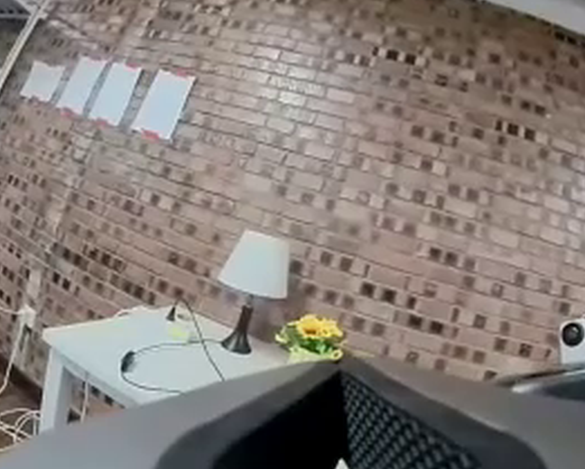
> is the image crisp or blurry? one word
Blurry
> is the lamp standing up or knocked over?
The lamp is standing upright.
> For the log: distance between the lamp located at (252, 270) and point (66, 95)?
138.5 cm.
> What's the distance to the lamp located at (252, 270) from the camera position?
95.4 cm.
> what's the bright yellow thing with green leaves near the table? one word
Flowers
